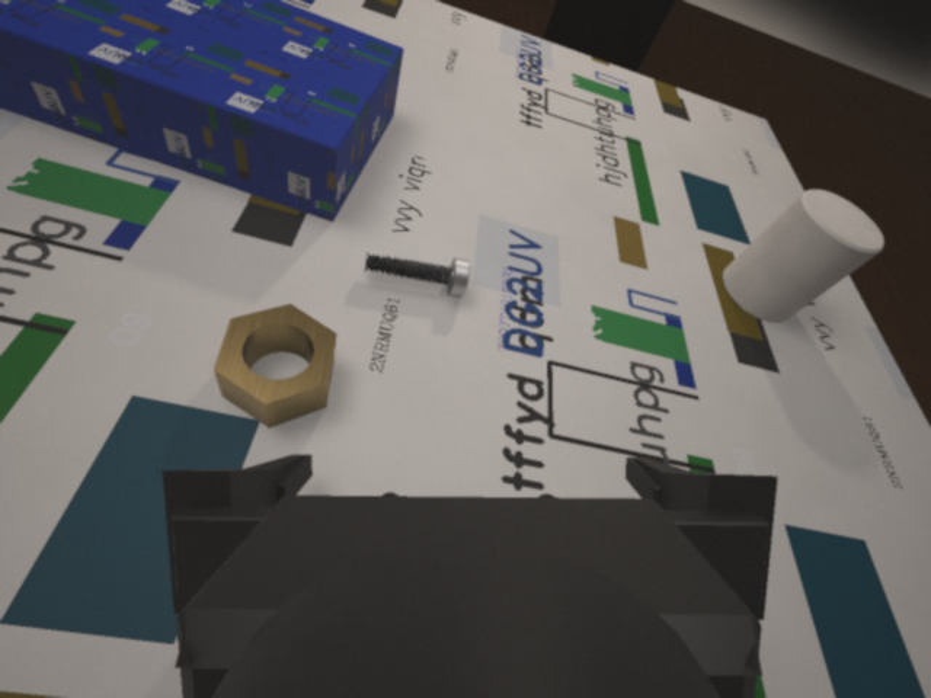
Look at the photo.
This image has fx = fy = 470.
How does the arm need to move the fingertips, in the gripper frame, to reach the nut at (268, 341)? Tell me briefly. 7.9 cm left, 3.8 cm up and 3.3 cm forward to get there.
In the tool frame, what's the up-or-down component of the offset to the cylinder at (802, 256) from the tool axis? Tell me briefly. Nudge it 7.6 cm up.
How big is the sideways gap from the hand to the bolt at (426, 272), and which way? Tell me briefly. About 2.0 cm left, I think.
Left or right of the claw is the cylinder at (802, 256)? Tell me briefly. Confirmed: right.
How much space is there between your fingertips and the box at (208, 89)? Tell me briefly. Roughly 19.8 cm.
In the approach direction, what's the distance between the fingertips and the point at (889, 628)? Tell me briefly. I'd say 3.3 cm.
Which direction along the image's vertical axis must the gripper shift to point at the bolt at (426, 272)? Tell me briefly. Up, in the image.
